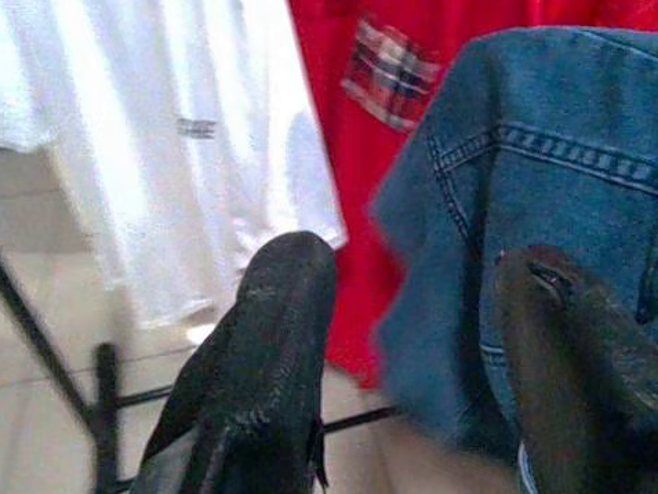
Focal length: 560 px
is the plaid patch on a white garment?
no, the plaid patch is on the red fabric.

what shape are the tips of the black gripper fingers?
rounded

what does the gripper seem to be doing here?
handling hanging clothes

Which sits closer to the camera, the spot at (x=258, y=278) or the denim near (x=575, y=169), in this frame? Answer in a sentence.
Comparing the spot at (x=258, y=278) with the denim near (x=575, y=169), the nearer to the camera is the spot at (x=258, y=278).

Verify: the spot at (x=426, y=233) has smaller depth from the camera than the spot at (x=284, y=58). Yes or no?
Yes

